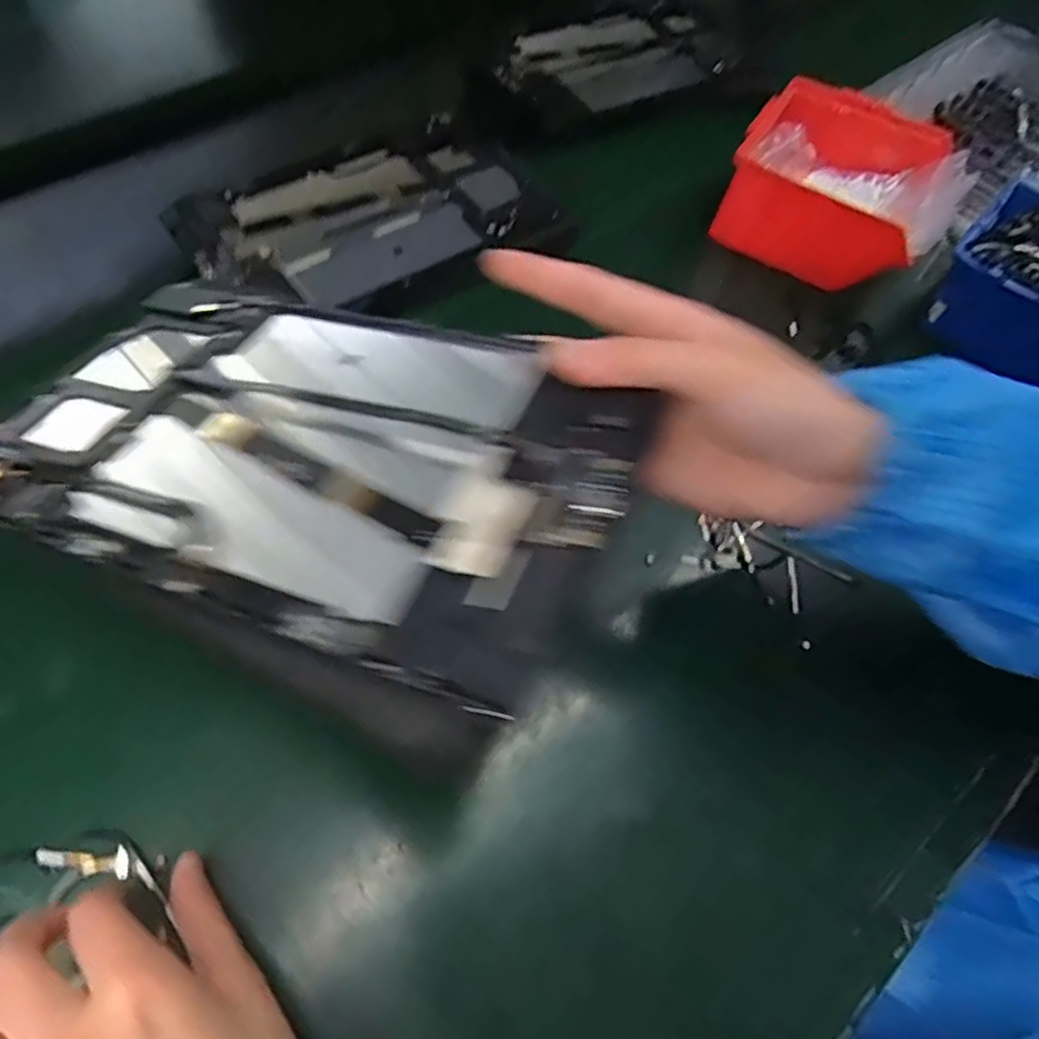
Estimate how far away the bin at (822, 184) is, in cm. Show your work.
Edges: (739, 145), (941, 236)
True size ≈ 16.0 cm
Apparent size = √((941 − 739)² + (236 − 145)²) = 222 px
Focal length ≈ 680 px
Distance = focal length × true size / apparent size = 680 × 16.0 / 222 = 49.0 cm
